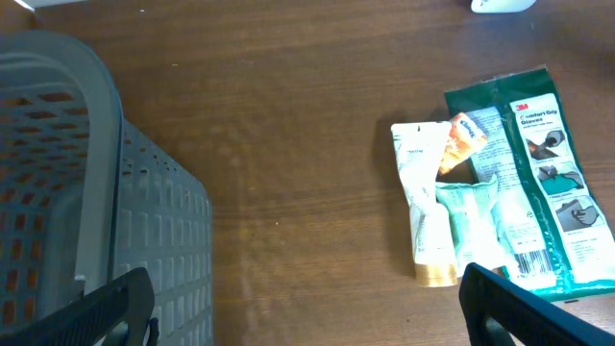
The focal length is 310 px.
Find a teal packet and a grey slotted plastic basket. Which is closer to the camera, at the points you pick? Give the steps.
Teal packet: pixel (550, 219), depth ≈ 38.9 cm
Grey slotted plastic basket: pixel (106, 208), depth ≈ 16.5 cm
Comparison: 16.5 < 38.9
Closer: grey slotted plastic basket
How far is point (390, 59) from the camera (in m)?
0.48
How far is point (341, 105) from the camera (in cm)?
46.7
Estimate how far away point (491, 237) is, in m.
0.40
